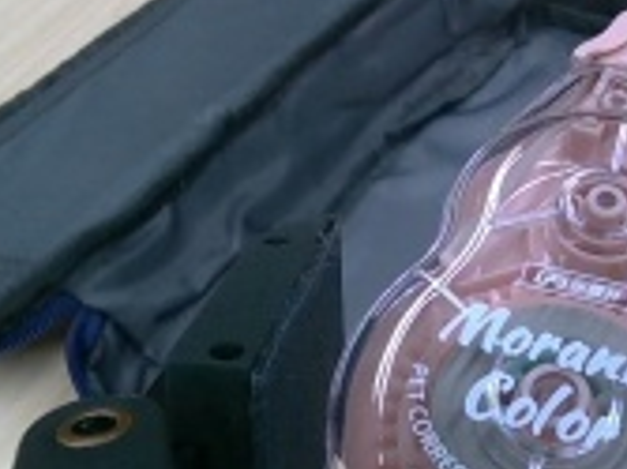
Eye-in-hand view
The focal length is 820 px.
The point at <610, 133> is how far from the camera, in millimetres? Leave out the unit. 108
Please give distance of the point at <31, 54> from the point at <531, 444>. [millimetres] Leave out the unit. 303
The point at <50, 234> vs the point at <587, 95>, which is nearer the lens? point at <587, 95>
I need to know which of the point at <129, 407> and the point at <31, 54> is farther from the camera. point at <31, 54>
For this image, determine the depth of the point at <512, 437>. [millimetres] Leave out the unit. 85
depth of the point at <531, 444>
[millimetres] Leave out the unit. 84
